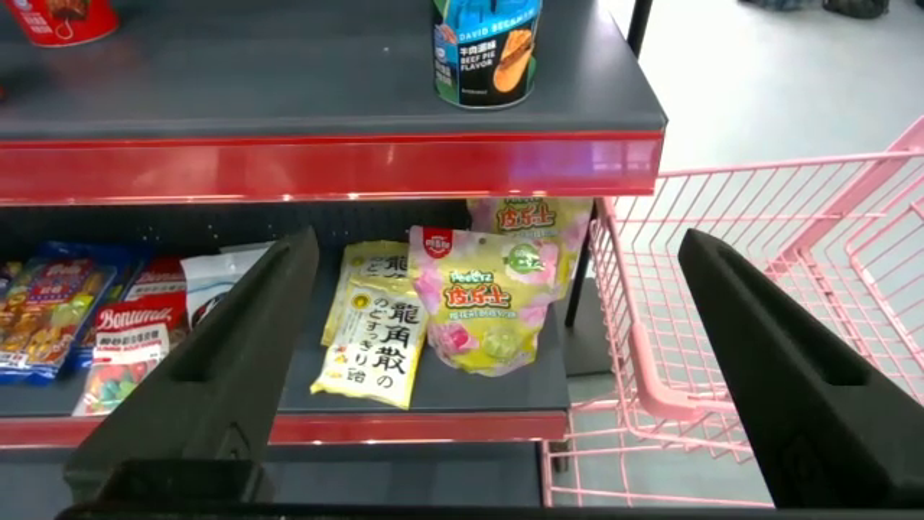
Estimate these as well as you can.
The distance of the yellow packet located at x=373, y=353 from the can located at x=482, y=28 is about 47 centimetres.
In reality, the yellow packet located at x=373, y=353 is 12 centimetres wide.
